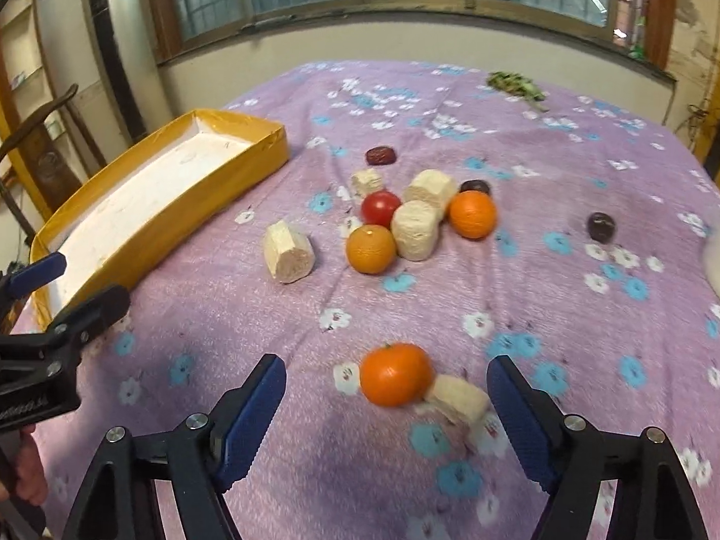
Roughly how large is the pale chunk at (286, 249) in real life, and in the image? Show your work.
True span ≈ 4.1 cm
Edges: (274, 223), (300, 278)
Apparent span = √((300 - 274)² + (278 - 223)²) = 61 px
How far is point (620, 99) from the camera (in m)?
0.830
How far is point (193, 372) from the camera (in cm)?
16.0
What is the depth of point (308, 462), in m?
0.130
